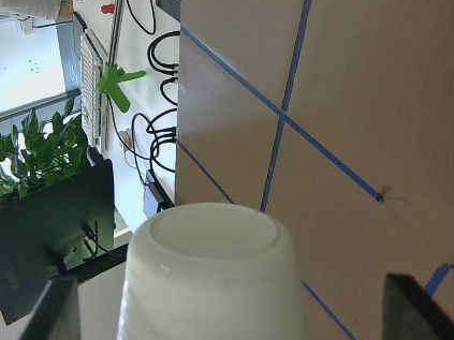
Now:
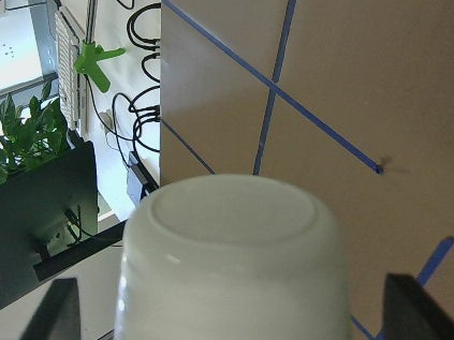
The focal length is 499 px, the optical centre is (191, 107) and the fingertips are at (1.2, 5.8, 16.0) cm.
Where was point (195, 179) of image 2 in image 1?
[188, 206]
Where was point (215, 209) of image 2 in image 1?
[198, 230]
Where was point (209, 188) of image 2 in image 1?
[197, 213]
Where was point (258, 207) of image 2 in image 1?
[233, 230]
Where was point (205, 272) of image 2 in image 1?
[185, 280]
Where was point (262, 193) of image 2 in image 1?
[237, 219]
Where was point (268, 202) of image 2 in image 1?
[242, 226]
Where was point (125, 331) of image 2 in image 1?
[126, 325]
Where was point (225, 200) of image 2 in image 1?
[208, 223]
